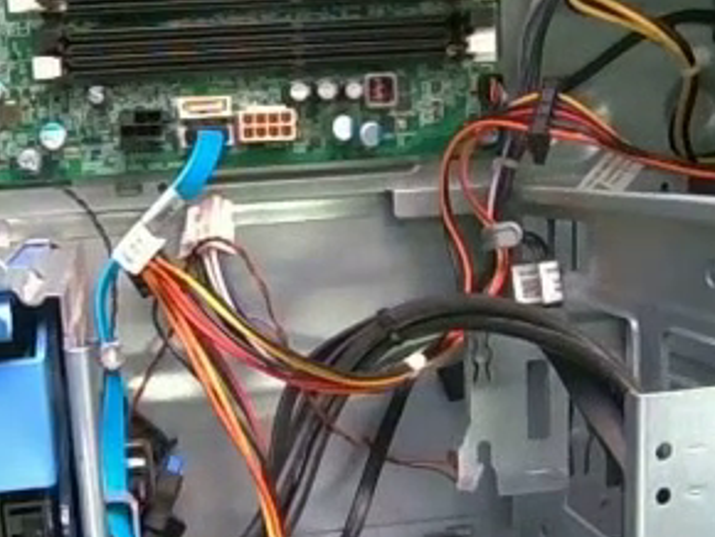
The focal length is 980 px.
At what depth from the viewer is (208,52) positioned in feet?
1.055

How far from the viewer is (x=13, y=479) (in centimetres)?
18.8

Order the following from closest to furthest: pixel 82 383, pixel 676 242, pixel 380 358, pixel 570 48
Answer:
pixel 82 383
pixel 676 242
pixel 380 358
pixel 570 48

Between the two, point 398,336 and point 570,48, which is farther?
point 570,48

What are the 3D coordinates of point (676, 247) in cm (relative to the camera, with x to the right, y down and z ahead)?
(8.0, -0.5, 26.0)

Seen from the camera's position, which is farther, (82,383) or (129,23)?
(129,23)

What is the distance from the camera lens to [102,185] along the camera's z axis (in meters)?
0.330

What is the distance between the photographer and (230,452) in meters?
0.357

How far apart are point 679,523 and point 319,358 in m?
0.128

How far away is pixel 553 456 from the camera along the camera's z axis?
1.079 ft

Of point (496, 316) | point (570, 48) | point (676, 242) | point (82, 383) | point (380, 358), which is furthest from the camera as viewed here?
point (570, 48)

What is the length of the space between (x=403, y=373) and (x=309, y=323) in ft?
0.197

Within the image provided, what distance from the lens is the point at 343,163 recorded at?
351mm

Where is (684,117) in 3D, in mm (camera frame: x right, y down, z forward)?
(106, -50, 340)

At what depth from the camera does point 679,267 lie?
0.852ft

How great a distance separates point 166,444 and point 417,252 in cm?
11.6

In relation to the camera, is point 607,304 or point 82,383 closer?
point 82,383

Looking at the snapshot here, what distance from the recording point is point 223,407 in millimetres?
284

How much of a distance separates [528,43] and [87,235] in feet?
0.542

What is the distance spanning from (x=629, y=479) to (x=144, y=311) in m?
0.185

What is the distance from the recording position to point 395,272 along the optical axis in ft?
1.198

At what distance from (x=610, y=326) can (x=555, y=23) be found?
12.8 cm

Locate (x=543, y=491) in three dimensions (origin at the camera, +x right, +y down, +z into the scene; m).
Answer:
(0.061, 0.074, 0.330)
